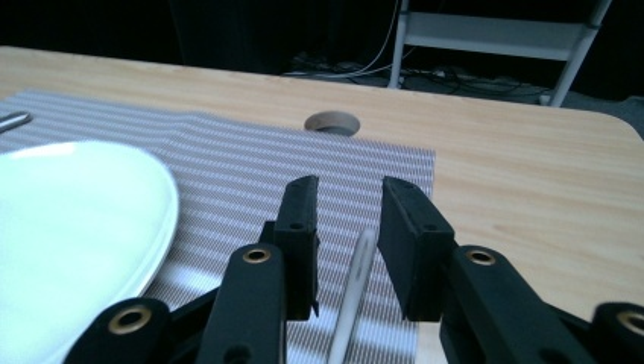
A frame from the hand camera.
Input: Find the depth of the surface at x=166, y=156. I need it in mm.
Output: about 266 millimeters
Input: Looking at this photo, what's the depth of the counter seen at x=524, y=175, in mm?
Output: about 238 millimeters
Input: How far is the surface at x=521, y=160 from where the picture was taken, in mm?
Output: about 252 millimeters
Input: In this picture, how far from the camera is the surface at x=175, y=178, in mm?
Output: about 245 millimeters
Input: Along the viewing direction, how far away is the utensil seen at x=357, y=291, in mm?
Output: about 166 millimeters
Input: How far is the surface at x=641, y=258 from where the picture was taken, in mm?
Output: about 183 millimeters
Input: Report the depth value at the striped placemat seen at x=251, y=166. I need it in mm.
Output: about 254 millimeters
